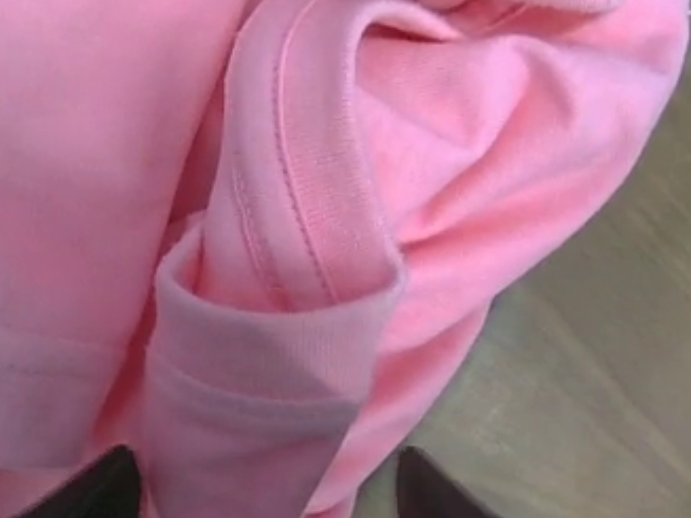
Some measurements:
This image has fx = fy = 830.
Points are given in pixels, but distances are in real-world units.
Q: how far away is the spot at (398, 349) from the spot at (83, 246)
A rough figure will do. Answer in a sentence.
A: Measured point to point, the spot at (83, 246) and the spot at (398, 349) are 7 cm apart.
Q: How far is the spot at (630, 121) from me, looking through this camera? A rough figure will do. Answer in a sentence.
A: Along the camera's viewing axis, the spot at (630, 121) is 18 cm out.
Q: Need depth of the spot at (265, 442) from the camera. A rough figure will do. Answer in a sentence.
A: The camera sees the spot at (265, 442) at a depth of 13 cm.
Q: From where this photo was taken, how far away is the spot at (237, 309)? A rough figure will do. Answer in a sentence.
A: Relative to the camera, the spot at (237, 309) sits at a depth of 13 cm.
